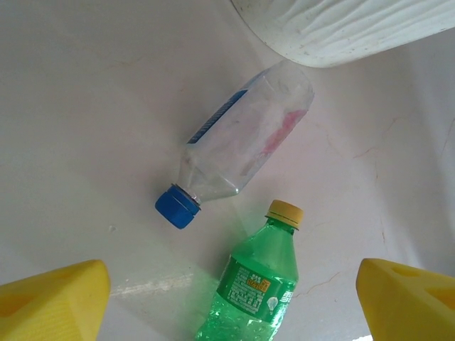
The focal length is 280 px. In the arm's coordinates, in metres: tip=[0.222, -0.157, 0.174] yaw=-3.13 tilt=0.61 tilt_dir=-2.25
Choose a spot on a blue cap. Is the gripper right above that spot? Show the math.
Blue cap: pixel (178, 207)
Going straight down, the gripper lands at: (165, 219)
Gap right in the picture ≈ 0.009 m
Gap up in the picture ≈ 0.009 m
Picture right, in the arm's axes = (cos(yaw), sin(yaw)) = (cos(-3.13), sin(-3.13)) = (-1.000, -0.012)
Picture up, in the arm's axes = (-sin(yaw), cos(yaw)) = (0.012, -1.000)
Move = gap right × picture right + gap up × picture up = 0.009 × (-1.000, -0.012) + 0.009 × (0.012, -1.000) = (-0.009, -0.009) m
Target = tip + move = (0.222, -0.157) + (-0.009, -0.009) = (0.213, -0.166) m
Length of the move = √((-0.009)² + (-0.009)²) = 0.013 m
Lined up (within 0.02 m)? 0.013 < 0.02, so yes
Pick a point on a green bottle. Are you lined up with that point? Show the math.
Green bottle: pixel (248, 291)
Going straight down, the gripper lands at: (165, 219)
Gap right in the picture ≈ 0.060 m
Gap up in the picture ≈ -0.059 m
Picture right, in the arm's axes = (cos(yaw), sin(yaw)) = (cos(-3.13), sin(-3.13)) = (-1.000, -0.012)
Picture up, in the arm's axes = (-sin(yaw), cos(yaw)) = (0.012, -1.000)
Move = gap right × picture right + gap up × picture up = 0.060 × (-1.000, -0.012) + (-0.059) × (0.012, -1.000) = (-0.061, 0.058) m
Target = tip + move = (0.222, -0.157) + (-0.061, 0.058) = (0.161, -0.099) m
Length of the move = √((-0.061)² + 0.058²) = 0.084 m
Lined up (within 0.02 m)? 0.084 ≥ 0.02, so no
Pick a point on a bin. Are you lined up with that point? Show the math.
Bin: pixel (341, 28)
Going straight down, the gripper lands at: (165, 219)
Gap right in the picture ≈ 0.126 m
Gap up in the picture ≈ 0.142 m
Picture right, in the arm's axes = (cos(yaw), sin(yaw)) = (cos(-3.13), sin(-3.13)) = (-1.000, -0.012)
Picture up, in the arm's axes = (-sin(yaw), cos(yaw)) = (0.012, -1.000)
Move = gap right × picture right + gap up × picture up = 0.126 × (-1.000, -0.012) + 0.142 × (0.012, -1.000) = (-0.124, -0.144) m
Target = tip + move = (0.222, -0.157) + (-0.124, -0.144) = (0.098, -0.301) m
Length of the move = √((-0.124)² + (-0.144)²) = 0.190 m
Lined up (within 0.02 m)? 0.190 ≥ 0.02, so no
